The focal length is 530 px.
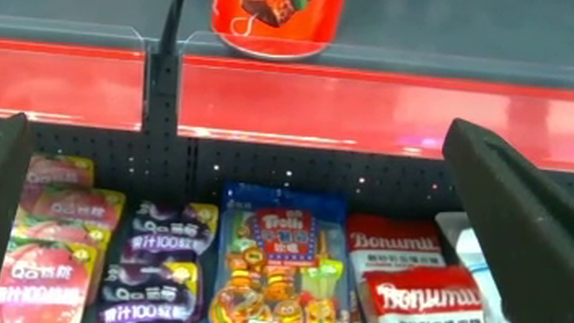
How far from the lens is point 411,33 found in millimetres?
295

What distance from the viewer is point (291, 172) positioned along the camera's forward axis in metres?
0.71

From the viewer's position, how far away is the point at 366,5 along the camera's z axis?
0.32 meters

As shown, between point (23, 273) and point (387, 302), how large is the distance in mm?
399

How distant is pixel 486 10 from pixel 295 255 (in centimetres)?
37.6

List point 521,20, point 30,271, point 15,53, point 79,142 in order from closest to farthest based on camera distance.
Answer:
1. point 15,53
2. point 521,20
3. point 30,271
4. point 79,142

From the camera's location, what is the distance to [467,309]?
61.9 cm

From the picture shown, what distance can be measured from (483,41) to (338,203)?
432 mm

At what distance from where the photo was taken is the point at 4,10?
25.4 centimetres

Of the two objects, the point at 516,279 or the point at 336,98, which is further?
the point at 336,98

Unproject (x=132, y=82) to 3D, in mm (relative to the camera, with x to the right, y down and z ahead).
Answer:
(-75, -38, 250)

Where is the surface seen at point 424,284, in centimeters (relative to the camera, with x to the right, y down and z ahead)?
(15.0, 13.8, 63.2)

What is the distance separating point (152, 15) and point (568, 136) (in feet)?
0.70

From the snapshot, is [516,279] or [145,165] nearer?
[516,279]

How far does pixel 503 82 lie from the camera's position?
271 mm

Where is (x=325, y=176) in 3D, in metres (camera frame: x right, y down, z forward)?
(0.046, 0.020, 0.721)

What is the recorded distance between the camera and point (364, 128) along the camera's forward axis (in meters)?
0.27

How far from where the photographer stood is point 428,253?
27.05 inches

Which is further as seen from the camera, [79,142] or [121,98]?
[79,142]

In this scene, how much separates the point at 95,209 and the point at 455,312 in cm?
43.1

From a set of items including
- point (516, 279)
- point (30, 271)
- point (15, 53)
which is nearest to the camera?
point (516, 279)

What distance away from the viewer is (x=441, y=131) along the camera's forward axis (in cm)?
27.3

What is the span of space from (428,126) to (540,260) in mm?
174
